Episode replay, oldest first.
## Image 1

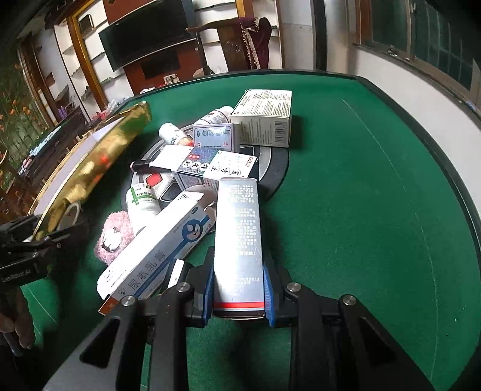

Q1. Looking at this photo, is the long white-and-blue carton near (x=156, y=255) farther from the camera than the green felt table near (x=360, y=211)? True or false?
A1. false

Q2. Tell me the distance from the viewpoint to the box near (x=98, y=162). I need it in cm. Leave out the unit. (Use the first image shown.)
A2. 19.2

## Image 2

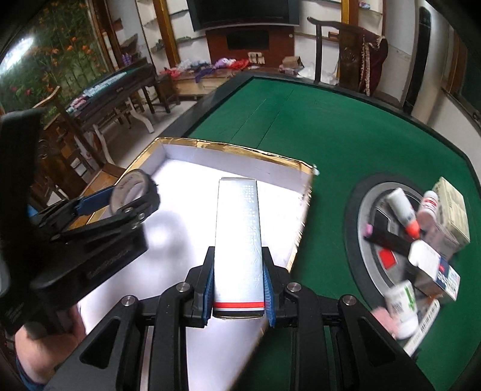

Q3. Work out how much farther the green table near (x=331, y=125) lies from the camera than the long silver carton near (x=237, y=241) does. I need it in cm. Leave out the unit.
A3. 18.9

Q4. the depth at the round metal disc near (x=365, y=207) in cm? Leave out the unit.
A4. 19.6

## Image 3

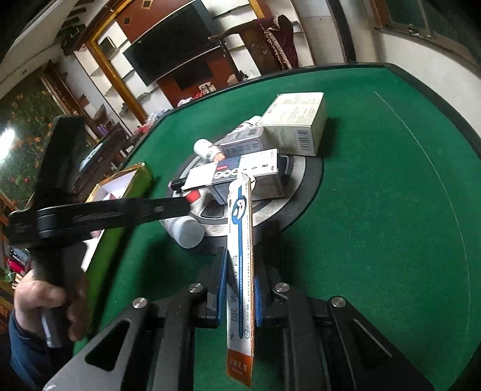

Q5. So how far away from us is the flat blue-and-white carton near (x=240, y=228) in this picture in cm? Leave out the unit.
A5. 11.0

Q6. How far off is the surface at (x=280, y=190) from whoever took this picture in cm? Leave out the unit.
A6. 17.5

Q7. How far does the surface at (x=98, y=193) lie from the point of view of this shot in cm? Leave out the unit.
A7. 38.8

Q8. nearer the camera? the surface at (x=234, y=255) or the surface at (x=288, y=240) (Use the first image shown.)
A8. surface at (x=234, y=255)

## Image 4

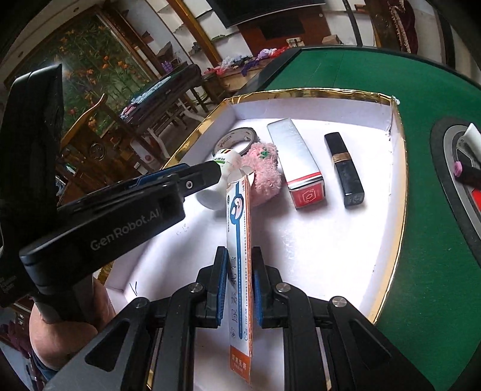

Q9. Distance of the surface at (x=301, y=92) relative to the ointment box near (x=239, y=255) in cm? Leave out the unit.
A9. 18.8

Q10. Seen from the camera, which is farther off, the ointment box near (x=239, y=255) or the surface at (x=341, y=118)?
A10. surface at (x=341, y=118)

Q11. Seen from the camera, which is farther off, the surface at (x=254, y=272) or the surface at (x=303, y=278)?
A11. surface at (x=303, y=278)

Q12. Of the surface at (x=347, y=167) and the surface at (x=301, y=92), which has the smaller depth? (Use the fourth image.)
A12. surface at (x=347, y=167)

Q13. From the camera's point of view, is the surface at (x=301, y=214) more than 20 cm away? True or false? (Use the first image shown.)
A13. false

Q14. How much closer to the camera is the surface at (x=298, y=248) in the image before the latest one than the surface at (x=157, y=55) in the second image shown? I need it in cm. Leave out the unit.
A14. 172.7

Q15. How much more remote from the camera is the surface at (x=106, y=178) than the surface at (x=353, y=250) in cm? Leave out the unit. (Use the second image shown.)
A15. 53.4

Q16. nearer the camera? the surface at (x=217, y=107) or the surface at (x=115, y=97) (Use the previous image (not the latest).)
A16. surface at (x=217, y=107)

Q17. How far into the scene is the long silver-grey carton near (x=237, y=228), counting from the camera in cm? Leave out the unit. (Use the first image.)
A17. 11.4

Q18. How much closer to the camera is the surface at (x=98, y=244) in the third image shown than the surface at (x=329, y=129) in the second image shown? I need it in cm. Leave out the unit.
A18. 7.8

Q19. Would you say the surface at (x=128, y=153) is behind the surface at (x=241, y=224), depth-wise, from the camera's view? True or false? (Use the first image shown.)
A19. true

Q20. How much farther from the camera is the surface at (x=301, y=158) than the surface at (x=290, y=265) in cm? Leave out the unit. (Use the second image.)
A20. 11.5

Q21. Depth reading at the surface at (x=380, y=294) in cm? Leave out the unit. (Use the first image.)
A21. 10.5

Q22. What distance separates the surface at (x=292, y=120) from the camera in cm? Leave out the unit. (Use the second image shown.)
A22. 31.1

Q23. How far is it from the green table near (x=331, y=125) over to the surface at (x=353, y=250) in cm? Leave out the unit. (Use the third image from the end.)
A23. 23.9

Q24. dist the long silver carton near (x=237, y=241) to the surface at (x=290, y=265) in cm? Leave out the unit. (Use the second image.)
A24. 5.8

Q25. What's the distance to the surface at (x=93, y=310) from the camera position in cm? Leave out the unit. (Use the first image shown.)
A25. 12.7

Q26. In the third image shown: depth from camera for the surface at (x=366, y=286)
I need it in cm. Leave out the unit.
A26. 10.5

